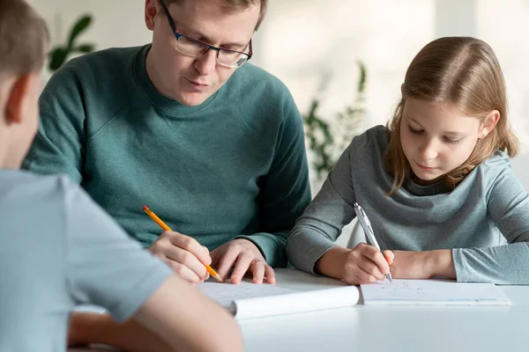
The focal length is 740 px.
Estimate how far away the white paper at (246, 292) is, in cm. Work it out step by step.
Opposite edges: (201, 291), (297, 291)
Physical size ~ 17.8 cm
Size in the image = 297 - 201 = 96 px
Distance = focal length * physical size / size in the image = 740 * 17.8 / 96 = 137.2 cm
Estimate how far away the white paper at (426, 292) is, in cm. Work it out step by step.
Opposite edges: (361, 292), (504, 293)
Physical size ~ 26.7 cm
Size in the image = sqrt((504 - 361)**2 + (293 - 292)**2) = 143 px
Distance = focal length * physical size / size in the image = 740 * 26.7 / 143 = 138.2 cm
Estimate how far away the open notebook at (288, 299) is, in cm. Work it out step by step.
Opposite edges: (204, 294), (359, 294)
Physical size ~ 26.8 cm
Size in the image = 359 - 204 = 155 px
Distance = focal length * physical size / size in the image = 740 * 26.8 / 155 = 127.9 cm
